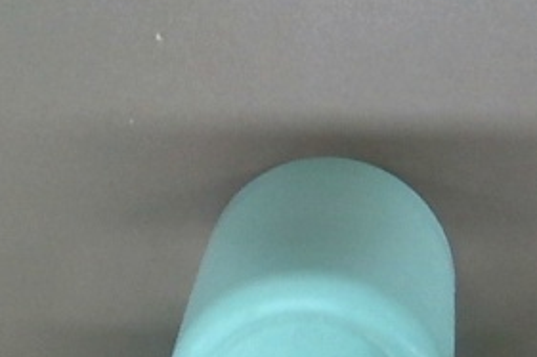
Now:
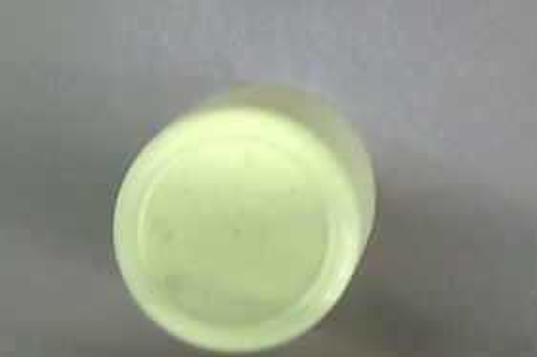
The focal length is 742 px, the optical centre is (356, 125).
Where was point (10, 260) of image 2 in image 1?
out of view
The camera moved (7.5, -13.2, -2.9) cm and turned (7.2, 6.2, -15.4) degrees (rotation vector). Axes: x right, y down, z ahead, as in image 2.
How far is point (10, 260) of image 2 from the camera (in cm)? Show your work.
Same point in image 1: out of view, so can't triangulate
Estimated depth ~ 24.2 cm
